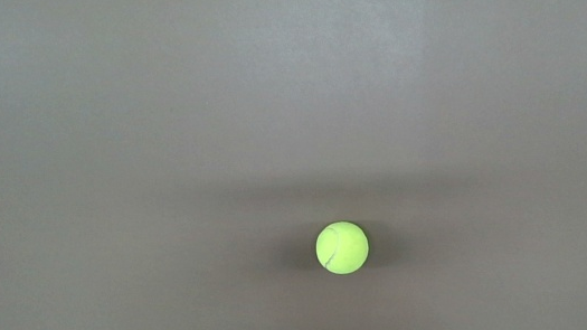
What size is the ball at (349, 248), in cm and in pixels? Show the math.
Real span: about 6.4 cm
Edges: (315, 248), (369, 248)
Apparent span = 369 - 315 = 54 px
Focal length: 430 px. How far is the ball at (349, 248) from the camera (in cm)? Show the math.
Distance = focal length * real span / apparent span = 430 * 6.4 / 54 = 51.0 cm
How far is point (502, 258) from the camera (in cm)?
59.1
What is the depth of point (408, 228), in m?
0.581
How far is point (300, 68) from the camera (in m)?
0.537
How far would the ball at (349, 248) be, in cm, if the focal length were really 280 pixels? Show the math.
Distance = focal length * real span / apparent span = 280 * 6.4 / 54 = 33.2 cm
